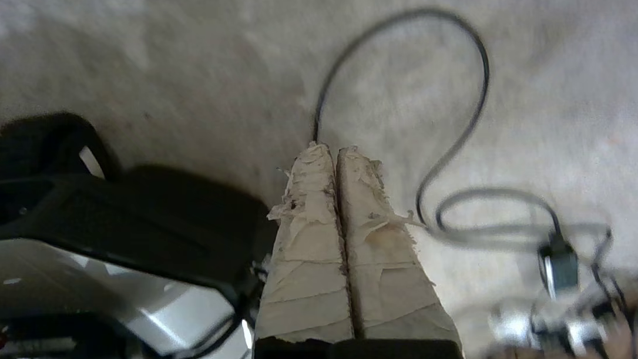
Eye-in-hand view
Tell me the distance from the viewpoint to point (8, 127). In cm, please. 39.9 centimetres.
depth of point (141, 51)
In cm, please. 42.5 centimetres.
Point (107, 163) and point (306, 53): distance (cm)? 30.6 centimetres.
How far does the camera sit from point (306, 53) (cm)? 43.2 centimetres.
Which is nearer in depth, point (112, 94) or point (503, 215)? Point (112, 94).
